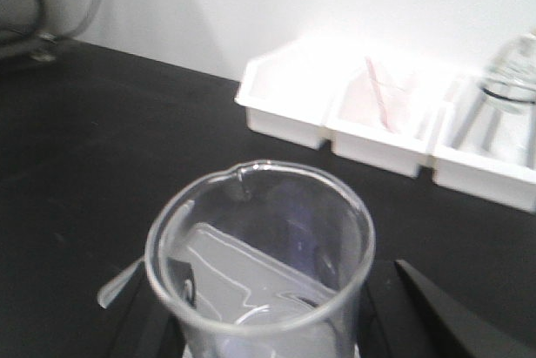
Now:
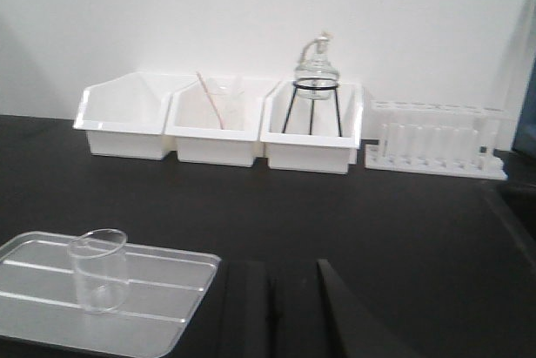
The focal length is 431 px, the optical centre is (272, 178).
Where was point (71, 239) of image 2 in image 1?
[230, 241]
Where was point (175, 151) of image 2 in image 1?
[330, 142]
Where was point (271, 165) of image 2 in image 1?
[437, 181]
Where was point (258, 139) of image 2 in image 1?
[430, 153]
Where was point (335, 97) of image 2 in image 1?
[535, 113]
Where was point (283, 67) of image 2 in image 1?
[470, 59]
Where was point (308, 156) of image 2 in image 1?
[485, 181]
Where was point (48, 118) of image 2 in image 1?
[210, 76]
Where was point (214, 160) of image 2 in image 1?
[371, 162]
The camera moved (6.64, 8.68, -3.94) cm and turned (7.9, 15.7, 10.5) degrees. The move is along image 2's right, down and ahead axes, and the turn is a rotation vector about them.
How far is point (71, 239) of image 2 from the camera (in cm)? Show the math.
Same point in image 1: (230, 241)
Lens distortion: small
With the camera's turn undone = (230, 241) rotated by (-7.9, -15.7, -10.5) degrees = (121, 329)
Disparity in y = 329 - 239 = 90 px
Pixels from centre = 329 - 178 = 151 px
Depth = (focal length * move down - pixels from centre * move ahead) / disparity = (431 * 8.68 - 151 * (-3.94)) / 90 = (3741.08 - (-594.94)) / 90 = 4336.02 / 90 = 48.2 cm
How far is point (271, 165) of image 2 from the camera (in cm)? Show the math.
Same point in image 1: (437, 181)
Lens distortion: small
With the camera's turn undone = (437, 181) rotated by (-7.9, -15.7, -10.5) degrees = (316, 221)
Disparity in y = 221 - 165 = 56 px
Pixels from centre = 221 - 178 = 43 px
Depth = (focal length * move down - pixels from centre * move ahead) / disparity = (431 * 8.68 - 43 * (-3.94)) / 56 = (3741.08 - (-169.42)) / 56 = 3910.5 / 56 = 69.8 cm
